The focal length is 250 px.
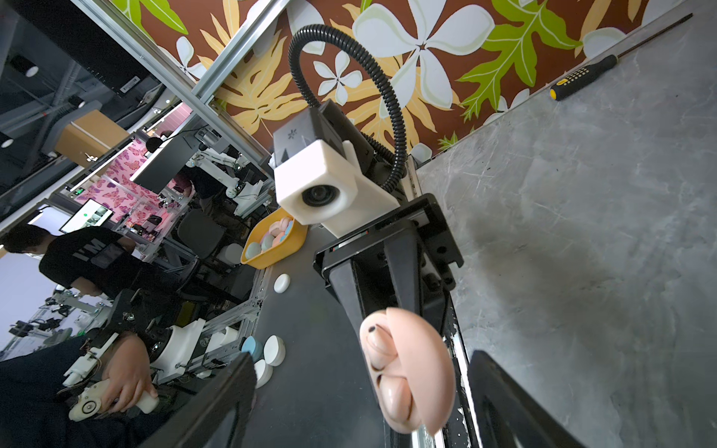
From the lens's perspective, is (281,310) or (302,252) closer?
(281,310)

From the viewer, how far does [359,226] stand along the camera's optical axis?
0.618 ft

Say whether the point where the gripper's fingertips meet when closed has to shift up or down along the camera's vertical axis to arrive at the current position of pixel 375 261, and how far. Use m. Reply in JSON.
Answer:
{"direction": "up", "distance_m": 0.026}

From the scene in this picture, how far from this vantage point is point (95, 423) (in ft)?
2.230

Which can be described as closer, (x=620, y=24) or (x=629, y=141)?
(x=629, y=141)

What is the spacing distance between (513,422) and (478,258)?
353 mm

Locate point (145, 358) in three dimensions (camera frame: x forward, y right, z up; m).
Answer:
(0.658, -0.553, -0.331)

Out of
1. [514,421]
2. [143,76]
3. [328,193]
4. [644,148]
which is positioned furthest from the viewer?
[143,76]

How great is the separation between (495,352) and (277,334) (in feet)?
1.513

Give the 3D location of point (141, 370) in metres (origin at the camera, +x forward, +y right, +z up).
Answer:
(0.628, -0.538, -0.344)

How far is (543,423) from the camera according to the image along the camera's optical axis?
0.061 metres

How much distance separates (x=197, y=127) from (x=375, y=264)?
0.825 m

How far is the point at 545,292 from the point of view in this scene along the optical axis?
307 mm

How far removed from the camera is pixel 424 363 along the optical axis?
10.1cm

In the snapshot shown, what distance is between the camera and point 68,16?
51.8cm

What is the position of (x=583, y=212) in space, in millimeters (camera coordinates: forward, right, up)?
(329, 296, 12)

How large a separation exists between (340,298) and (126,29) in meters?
0.618

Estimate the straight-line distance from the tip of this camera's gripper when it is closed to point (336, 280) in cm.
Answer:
7.5

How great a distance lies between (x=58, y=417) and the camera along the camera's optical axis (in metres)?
0.616

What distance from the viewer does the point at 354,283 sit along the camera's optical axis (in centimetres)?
15.8

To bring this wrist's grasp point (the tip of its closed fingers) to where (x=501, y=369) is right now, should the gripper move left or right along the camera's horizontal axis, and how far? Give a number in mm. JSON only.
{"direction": "right", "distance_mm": 45}

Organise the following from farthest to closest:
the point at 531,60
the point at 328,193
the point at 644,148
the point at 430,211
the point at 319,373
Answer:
the point at 531,60 → the point at 319,373 → the point at 644,148 → the point at 430,211 → the point at 328,193

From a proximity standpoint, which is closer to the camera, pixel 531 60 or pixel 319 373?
pixel 319 373

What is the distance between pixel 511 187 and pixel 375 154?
302 millimetres

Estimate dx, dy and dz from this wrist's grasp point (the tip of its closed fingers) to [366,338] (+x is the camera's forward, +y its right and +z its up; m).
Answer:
(0.030, 0.004, -0.002)

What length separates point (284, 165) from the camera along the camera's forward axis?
0.127 m

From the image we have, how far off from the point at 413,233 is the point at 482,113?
1.840ft
